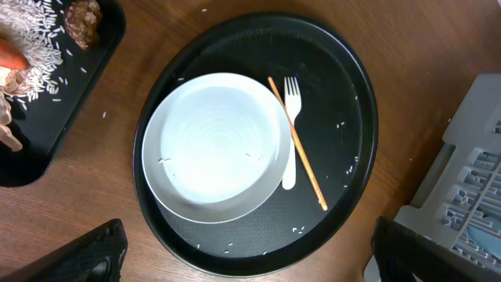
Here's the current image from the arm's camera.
### In the wrist-mounted camera's frame, is an up or a down shift needed to point at the carrot at (x=12, y=59)?
up

### What planar nudge makes the fingers point straight at the black tray at (x=277, y=45)? Round it.
0.03 m to the right, 0.04 m up

### Is the gripper going to be short of the black tray at (x=277, y=45) even after moving 0.2 m in the direction it points?
yes

### Tell me if the tool tip is pointed at the plate at (x=216, y=143) with no more than 0.04 m of miss.
no

### How far is the plate at (x=216, y=143) beyond where the jaws currently end, along the gripper axis? Round it.
0.22 m

